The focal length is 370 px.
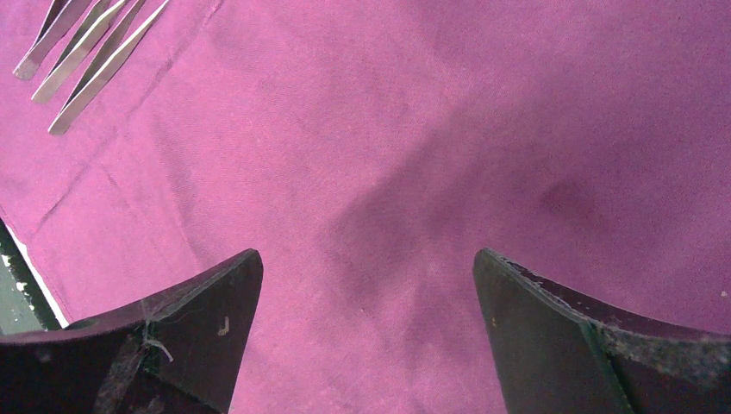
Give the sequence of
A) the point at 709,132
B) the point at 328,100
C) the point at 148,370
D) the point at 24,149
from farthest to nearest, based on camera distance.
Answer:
the point at 24,149, the point at 328,100, the point at 709,132, the point at 148,370

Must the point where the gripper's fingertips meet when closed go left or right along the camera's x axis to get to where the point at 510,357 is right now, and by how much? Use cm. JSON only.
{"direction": "right", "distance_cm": 4.3}

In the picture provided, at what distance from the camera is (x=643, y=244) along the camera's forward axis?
15.5 cm

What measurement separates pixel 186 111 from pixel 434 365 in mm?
206

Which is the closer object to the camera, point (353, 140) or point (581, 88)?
point (581, 88)

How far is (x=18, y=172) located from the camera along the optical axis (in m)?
0.281

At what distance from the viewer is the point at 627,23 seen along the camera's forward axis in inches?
6.06

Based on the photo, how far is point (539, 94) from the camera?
16.6 cm

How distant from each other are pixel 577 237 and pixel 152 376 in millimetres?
164

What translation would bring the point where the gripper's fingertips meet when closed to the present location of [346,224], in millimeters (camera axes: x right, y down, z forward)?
(-11, -11, 49)

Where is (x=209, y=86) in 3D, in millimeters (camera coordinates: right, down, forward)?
(-96, -75, 223)

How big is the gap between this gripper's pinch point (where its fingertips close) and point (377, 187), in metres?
0.053

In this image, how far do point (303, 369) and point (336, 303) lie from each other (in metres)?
0.045

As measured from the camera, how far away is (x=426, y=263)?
0.608ft

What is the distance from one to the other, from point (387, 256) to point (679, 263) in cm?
12.5

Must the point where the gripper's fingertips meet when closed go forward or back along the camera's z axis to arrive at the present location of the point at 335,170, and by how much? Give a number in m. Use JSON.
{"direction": "forward", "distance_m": 0.050}

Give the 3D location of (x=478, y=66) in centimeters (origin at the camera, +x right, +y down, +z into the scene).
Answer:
(5.1, -6.8, 17.3)

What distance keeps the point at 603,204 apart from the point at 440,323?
9.1cm

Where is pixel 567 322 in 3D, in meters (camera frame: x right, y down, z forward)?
(0.043, 0.024, 0.079)

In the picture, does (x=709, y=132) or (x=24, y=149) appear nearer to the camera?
(x=709, y=132)

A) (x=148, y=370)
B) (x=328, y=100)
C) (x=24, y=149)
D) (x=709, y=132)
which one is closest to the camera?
(x=148, y=370)

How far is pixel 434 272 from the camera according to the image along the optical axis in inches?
7.26

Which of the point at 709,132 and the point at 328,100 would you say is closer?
the point at 709,132

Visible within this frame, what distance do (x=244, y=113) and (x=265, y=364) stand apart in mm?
147

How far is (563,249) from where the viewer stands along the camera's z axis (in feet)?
0.542

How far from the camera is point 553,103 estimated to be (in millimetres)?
164

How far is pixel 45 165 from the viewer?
27.1 centimetres
